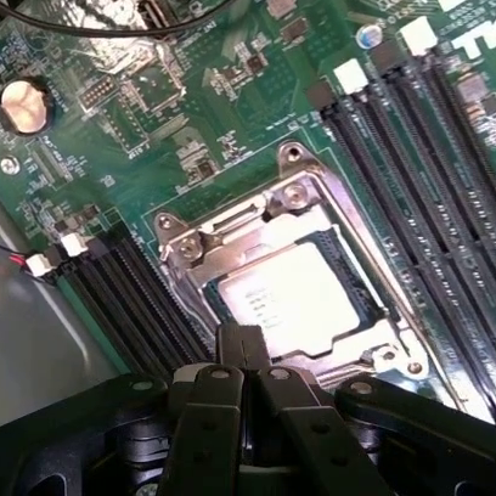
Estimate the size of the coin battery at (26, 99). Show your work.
Real size ≈ 2.1 cm
Opposite edges: (26, 79), (26, 134)
Size in the image = 134 - 79 = 55 px
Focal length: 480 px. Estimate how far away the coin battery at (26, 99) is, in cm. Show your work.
Distance from the camera = focal length * real size / size in the image = 480 * 2.1 / 55 = 18.3 cm
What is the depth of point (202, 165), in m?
0.176
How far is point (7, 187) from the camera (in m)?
0.204
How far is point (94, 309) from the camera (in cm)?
20.6
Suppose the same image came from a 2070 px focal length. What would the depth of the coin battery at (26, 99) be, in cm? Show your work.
Distance from the camera = focal length * real size / size in the image = 2070 * 2.1 / 55 = 79.0 cm
